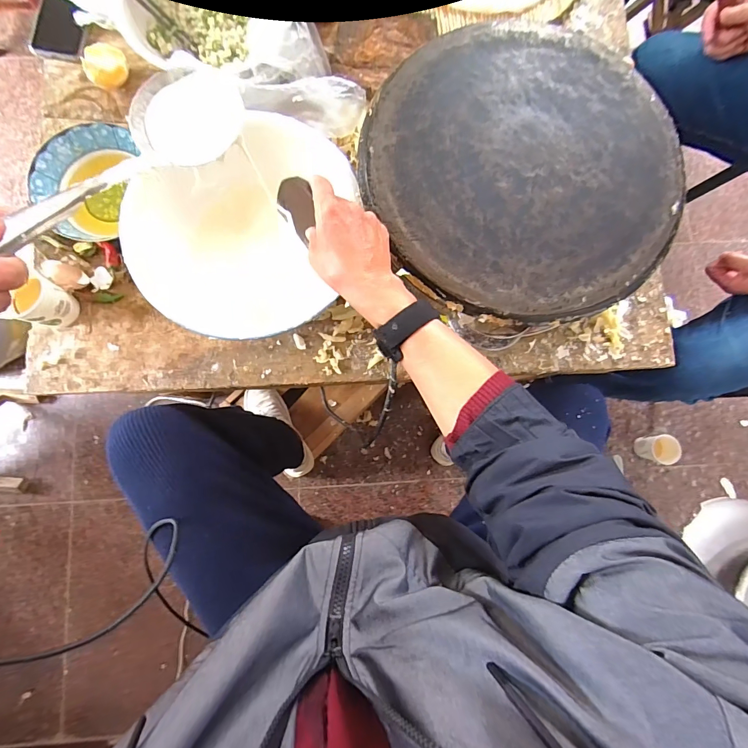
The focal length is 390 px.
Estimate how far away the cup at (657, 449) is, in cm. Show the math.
Edges: (633, 449), (682, 449)
Actual span ≈ 12.6 cm
Span in pixels = 682 − 633 = 49 px
Depth = focal length × actual span ÷ span in pixels = 390 × 12.6 ÷ 49 = 100.3 cm
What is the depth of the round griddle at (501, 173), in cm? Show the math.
Edges: (356, 173), (685, 173)
Actual span ≈ 37.7 cm
Span in pixels = 685 − 356 = 329 px
Depth = focal length × actual span ÷ span in pixels = 390 × 37.7 ÷ 329 = 44.7 cm
